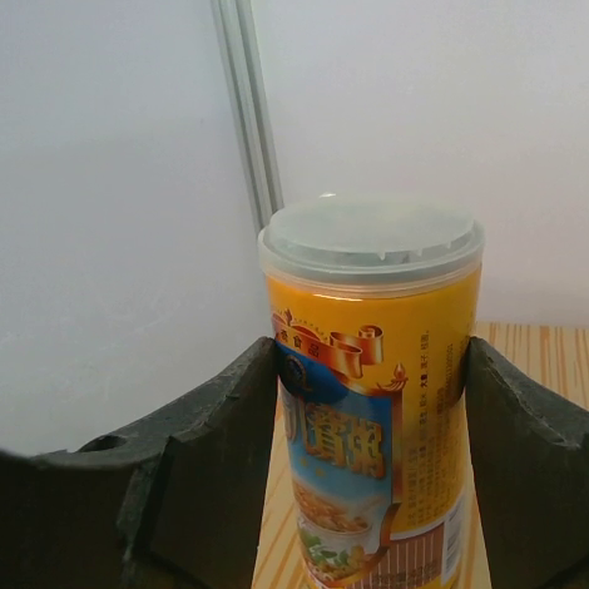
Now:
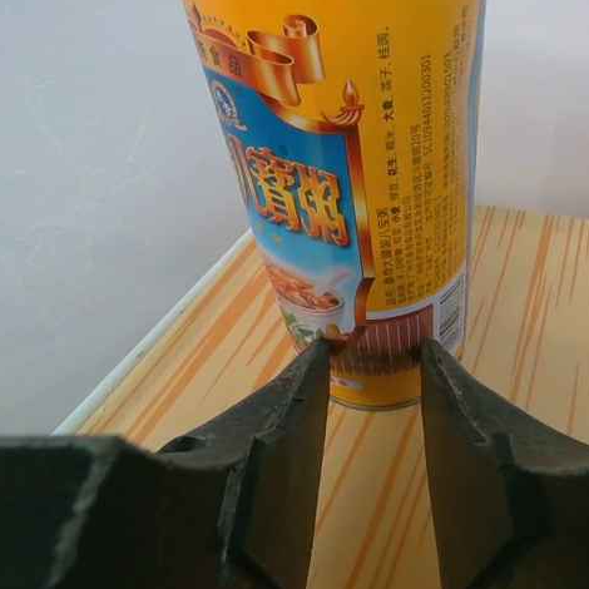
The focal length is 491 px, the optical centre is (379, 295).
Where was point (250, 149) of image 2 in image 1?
moved
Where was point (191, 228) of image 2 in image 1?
[192, 365]
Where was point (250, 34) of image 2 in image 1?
moved
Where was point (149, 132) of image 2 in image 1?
[169, 285]
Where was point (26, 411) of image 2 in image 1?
hidden
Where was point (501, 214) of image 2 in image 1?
hidden
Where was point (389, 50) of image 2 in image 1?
moved
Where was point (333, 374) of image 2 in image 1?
moved
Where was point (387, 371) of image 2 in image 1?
moved
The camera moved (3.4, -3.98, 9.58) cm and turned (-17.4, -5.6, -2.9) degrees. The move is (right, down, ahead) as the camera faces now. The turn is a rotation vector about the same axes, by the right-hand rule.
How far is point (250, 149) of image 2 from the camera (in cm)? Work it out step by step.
In image 1: it moved, so can't triangulate
Depth by eye ≈ 10.2 cm
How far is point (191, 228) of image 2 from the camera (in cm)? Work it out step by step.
In image 1: (192, 365)
Lens distortion: small
Corrected for the turn = (192, 365) rotated by (17.4, 5.6, 2.9) degrees = (245, 207)
Shift in x = 245 − 191 = 54 px
Pixels from centre = 245 − 379 = -134 px
Depth = (focal length × move right − pixels from centre × move ahead) / shift = (491 × 3.4 − (-134) × 9.58) / 54 = (1669.4 − (-1283.72)) / 54 = 2953.12 / 54 = 54.7 cm
